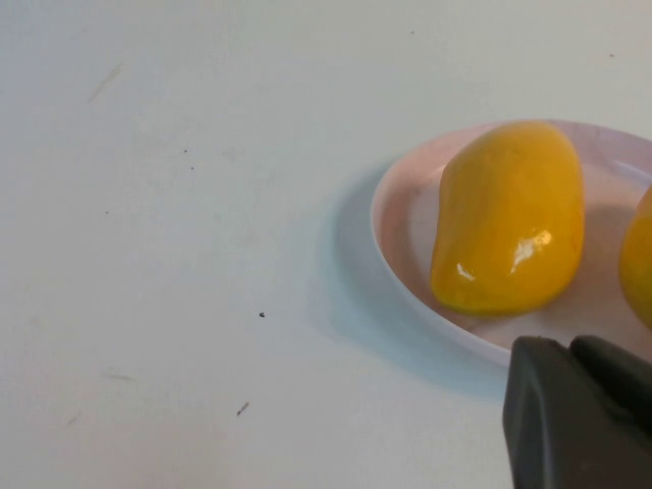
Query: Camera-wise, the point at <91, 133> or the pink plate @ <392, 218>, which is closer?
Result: the pink plate @ <392, 218>
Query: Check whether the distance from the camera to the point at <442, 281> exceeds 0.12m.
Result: yes
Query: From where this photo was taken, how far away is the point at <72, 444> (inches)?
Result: 9.4in
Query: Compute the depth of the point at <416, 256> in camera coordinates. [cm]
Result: 30.8cm
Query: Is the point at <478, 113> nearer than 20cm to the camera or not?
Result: no
